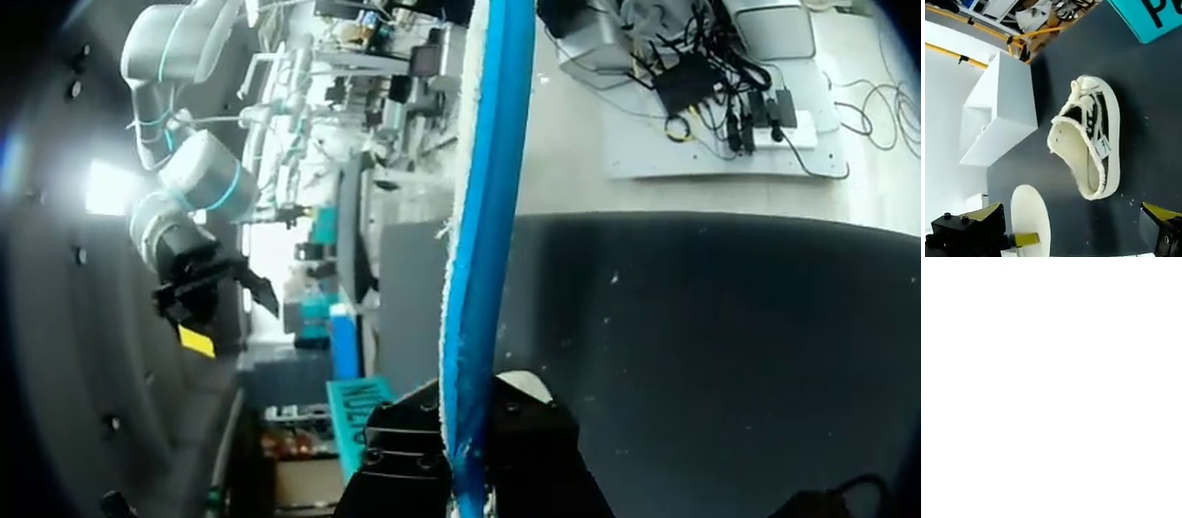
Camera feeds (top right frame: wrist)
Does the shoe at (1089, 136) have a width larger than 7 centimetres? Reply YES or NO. YES
